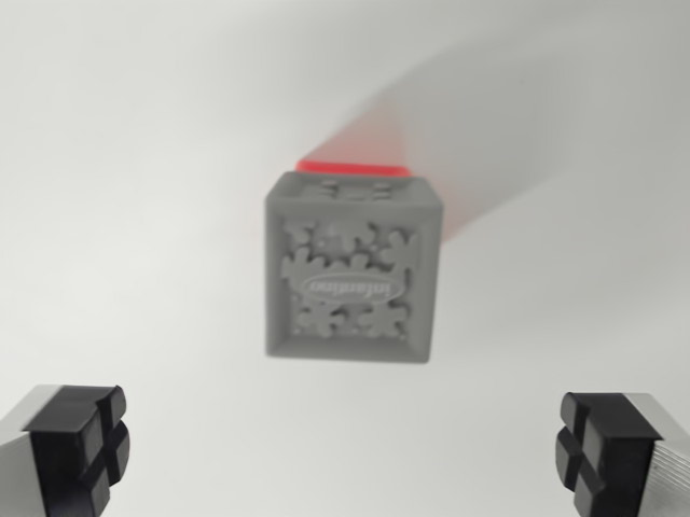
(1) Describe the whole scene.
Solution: A grey toy block with raised shapes on its face sits near the middle of a plain white surface, with something red showing just behind or beneath its upper edge. A soft shadow with a reddish tint stretches toward the upper right. The black-tipped fingers of a gripper show at the lower left and lower right corners.
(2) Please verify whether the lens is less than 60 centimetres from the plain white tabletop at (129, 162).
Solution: Yes.
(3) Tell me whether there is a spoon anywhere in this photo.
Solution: No, there's no spoon.
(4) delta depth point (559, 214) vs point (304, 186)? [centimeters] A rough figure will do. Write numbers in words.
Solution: Seven centimetres.
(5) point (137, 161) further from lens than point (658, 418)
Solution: Yes.
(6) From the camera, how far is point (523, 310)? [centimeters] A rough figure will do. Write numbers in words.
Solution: Twenty-nine centimetres.
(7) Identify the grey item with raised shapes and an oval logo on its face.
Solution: It's a toy block marked "infantino".
